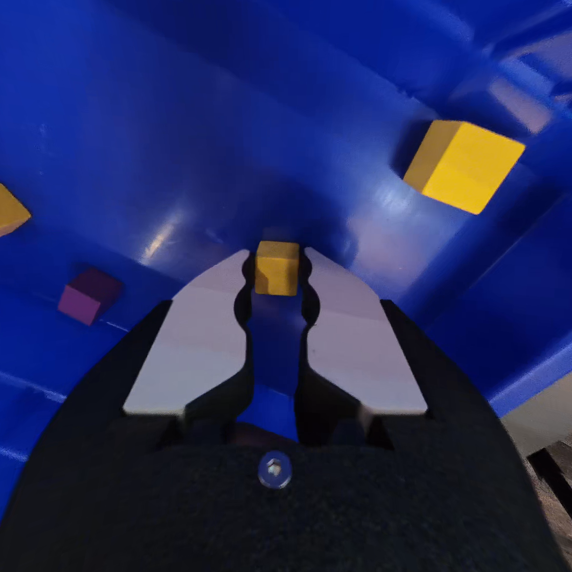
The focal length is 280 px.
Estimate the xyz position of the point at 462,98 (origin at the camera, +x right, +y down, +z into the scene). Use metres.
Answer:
(0.056, -0.061, 0.089)

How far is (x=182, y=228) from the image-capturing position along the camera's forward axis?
5.67 inches

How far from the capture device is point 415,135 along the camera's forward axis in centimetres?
11.6

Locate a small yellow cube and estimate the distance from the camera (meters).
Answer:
[276, 267], 0.128 meters

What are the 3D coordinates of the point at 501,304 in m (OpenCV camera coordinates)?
(0.098, 0.008, 0.132)

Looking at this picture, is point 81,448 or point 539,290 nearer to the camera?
point 81,448

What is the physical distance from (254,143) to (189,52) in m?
0.040

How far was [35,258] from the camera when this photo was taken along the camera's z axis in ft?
0.519

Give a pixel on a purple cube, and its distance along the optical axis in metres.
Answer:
(89, 294), 0.144 metres

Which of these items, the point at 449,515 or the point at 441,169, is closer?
the point at 449,515

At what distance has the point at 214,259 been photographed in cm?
15.2

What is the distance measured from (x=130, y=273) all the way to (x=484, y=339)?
18.6 centimetres

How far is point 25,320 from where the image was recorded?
15.6 centimetres

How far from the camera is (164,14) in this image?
9.9 centimetres

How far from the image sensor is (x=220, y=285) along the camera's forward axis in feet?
0.329

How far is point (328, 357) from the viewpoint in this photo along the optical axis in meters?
0.075

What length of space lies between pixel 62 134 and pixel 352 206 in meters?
0.138

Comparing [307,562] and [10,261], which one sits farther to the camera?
[10,261]

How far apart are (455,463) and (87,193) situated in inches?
6.87

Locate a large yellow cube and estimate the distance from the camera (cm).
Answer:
(461, 166), 9.7 cm
